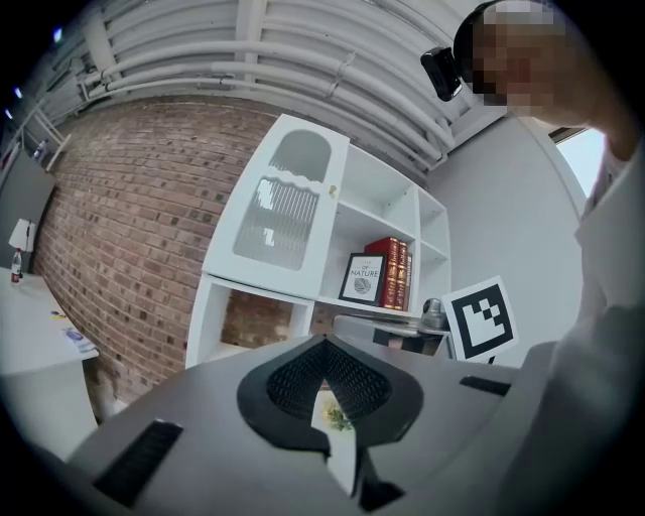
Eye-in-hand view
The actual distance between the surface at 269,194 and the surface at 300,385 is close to 44.0 centimeters.
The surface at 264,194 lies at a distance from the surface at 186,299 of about 57.4 centimeters.
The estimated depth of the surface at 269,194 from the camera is 40.2 centimeters.
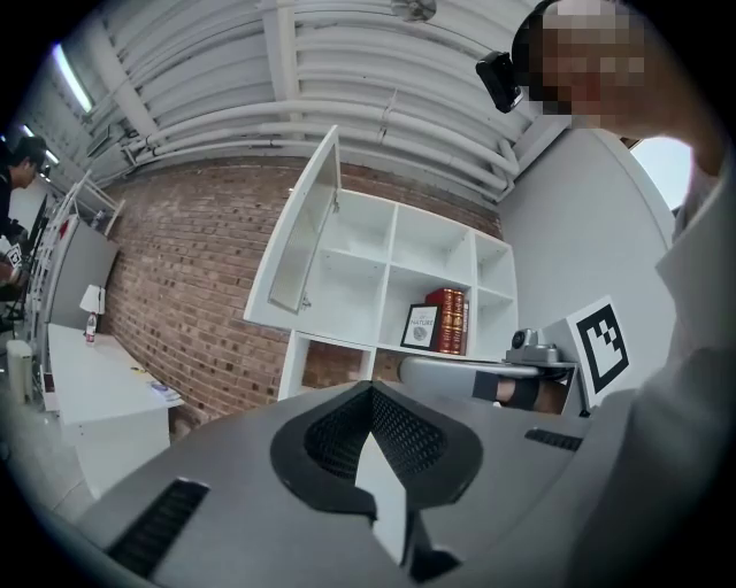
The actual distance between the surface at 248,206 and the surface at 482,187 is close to 175.8 centimeters.
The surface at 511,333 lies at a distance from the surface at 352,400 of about 95.8 centimeters.
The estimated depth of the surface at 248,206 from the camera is 97.9 centimeters.
